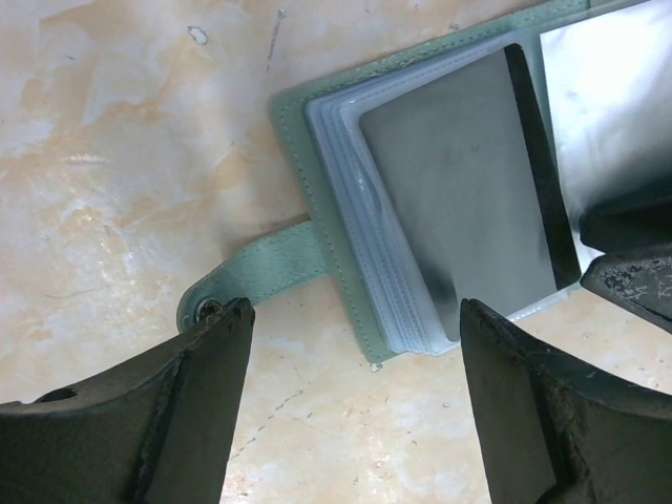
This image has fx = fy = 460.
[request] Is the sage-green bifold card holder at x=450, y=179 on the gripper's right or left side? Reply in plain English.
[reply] Measured against the claw, the sage-green bifold card holder at x=450, y=179 lies right.
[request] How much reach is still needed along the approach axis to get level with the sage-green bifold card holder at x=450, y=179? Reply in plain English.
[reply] The approach depth from the fingertips to the sage-green bifold card holder at x=450, y=179 is about 1.2 inches.
